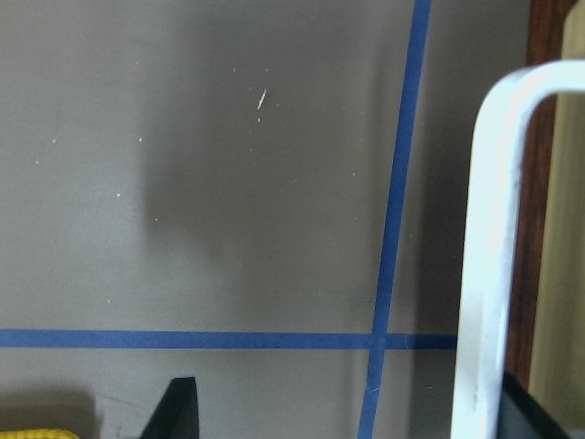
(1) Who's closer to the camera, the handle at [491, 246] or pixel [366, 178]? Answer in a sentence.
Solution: The handle at [491, 246] is closer to the camera.
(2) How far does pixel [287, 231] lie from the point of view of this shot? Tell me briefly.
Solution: Close to 10.4 in.
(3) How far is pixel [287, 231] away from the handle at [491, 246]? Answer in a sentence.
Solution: I get 5.9 in.
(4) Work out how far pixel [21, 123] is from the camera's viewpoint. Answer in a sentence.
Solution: I'd say 9.0 in.
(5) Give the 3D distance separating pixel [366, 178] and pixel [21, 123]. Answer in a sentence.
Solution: It's about 7.0 in.
